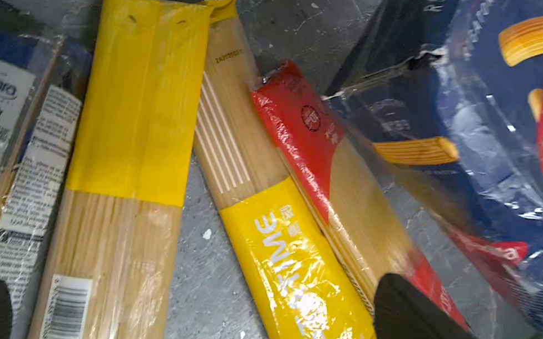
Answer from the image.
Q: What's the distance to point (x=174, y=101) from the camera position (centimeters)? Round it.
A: Roughly 26cm.
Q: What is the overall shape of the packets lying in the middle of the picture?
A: Long and narrow
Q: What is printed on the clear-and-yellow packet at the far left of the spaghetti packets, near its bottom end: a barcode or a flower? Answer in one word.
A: Barcode
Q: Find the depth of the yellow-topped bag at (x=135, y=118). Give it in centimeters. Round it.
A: The yellow-topped bag at (x=135, y=118) sits about 24cm away.
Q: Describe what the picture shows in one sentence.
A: Several packets of what looks like dry pasta, in yellow, red and dark blue packaging, lie on a grey speckled surface, with dark gripper tips at the lower edges.
